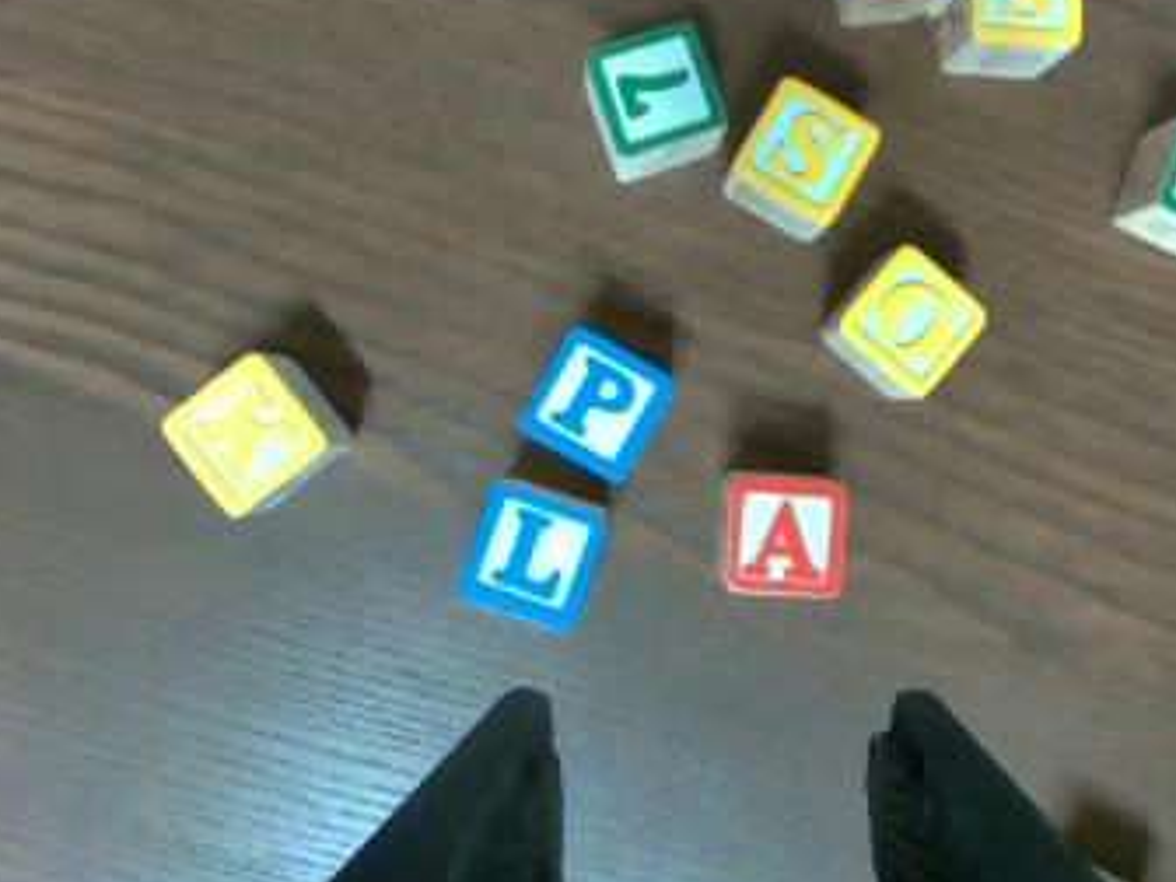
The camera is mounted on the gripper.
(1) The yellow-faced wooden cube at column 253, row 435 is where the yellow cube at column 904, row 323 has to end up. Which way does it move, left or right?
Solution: left
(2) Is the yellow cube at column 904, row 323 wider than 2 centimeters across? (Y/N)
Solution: Y
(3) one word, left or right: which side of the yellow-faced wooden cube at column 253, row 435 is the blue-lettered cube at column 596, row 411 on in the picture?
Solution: right
